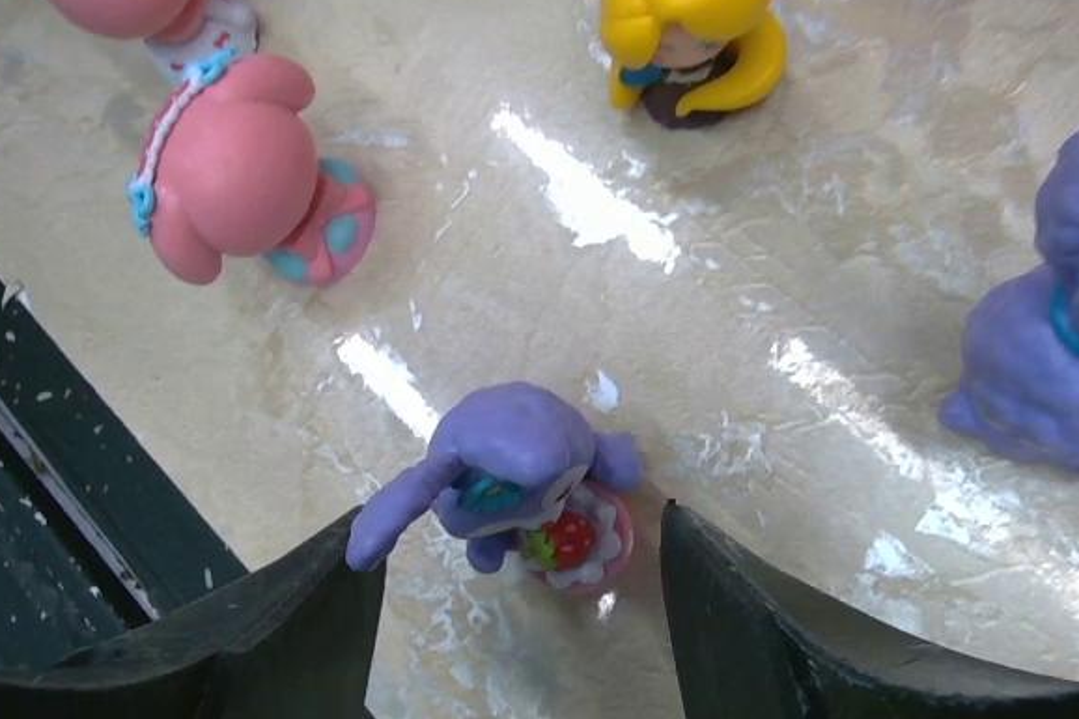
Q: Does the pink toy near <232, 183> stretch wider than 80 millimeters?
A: no
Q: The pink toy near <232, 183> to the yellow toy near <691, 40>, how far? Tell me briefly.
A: Around 104 millimeters.
